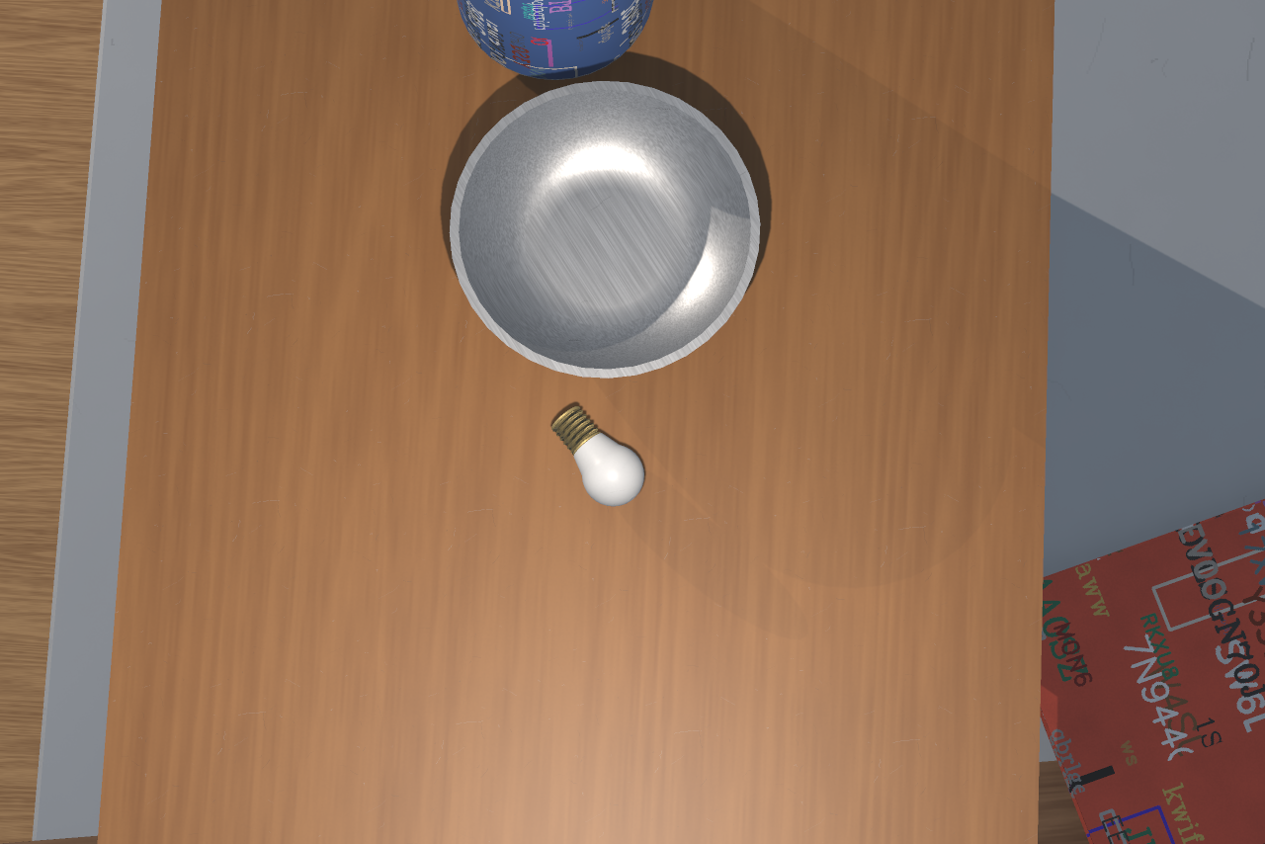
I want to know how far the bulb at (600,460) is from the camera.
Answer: 1.35 m.
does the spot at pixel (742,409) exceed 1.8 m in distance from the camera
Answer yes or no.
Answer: No.
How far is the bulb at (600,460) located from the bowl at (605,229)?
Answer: 0.08 m.
